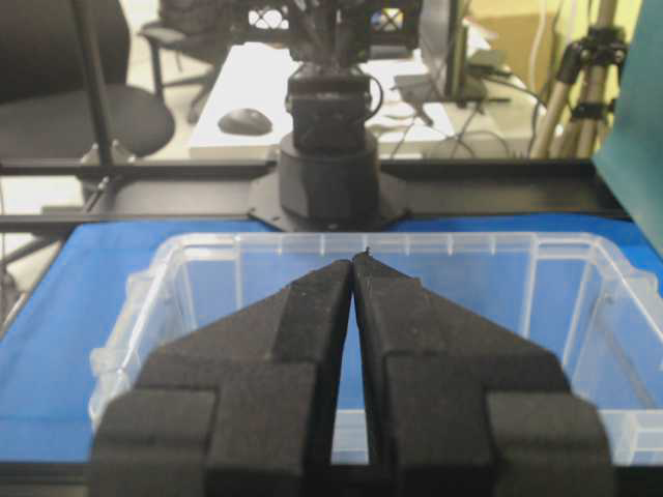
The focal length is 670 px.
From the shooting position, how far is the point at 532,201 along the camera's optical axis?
34.28 inches

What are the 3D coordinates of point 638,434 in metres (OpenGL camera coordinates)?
(0.151, -0.085, -0.326)

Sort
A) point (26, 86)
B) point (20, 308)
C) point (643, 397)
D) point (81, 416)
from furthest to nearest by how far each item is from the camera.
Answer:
point (26, 86)
point (20, 308)
point (81, 416)
point (643, 397)

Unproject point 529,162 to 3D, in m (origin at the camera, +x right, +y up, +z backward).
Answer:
(0.283, 0.134, -0.941)

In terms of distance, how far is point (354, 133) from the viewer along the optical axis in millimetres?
738

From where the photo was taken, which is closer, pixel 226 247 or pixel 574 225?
pixel 226 247

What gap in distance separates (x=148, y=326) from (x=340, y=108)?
1.285ft

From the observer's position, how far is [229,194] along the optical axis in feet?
2.915

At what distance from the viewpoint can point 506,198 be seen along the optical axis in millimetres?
877

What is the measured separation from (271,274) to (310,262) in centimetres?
3.0

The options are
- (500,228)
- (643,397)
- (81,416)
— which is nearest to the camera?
(643,397)

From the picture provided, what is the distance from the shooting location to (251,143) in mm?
1372

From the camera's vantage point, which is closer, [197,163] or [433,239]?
[433,239]

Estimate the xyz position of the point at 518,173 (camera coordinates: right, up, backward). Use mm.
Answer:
(268, 119, -945)

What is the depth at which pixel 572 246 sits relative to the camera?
475 mm

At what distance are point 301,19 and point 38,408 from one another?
16.90 inches

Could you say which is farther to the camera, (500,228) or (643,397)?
(500,228)

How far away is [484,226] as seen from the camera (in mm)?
809

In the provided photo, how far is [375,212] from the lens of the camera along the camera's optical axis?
2.622 ft

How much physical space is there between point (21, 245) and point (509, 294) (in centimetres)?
58.3

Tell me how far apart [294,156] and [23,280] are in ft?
1.058

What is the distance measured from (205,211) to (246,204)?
53 millimetres

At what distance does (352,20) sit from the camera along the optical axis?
2.157ft
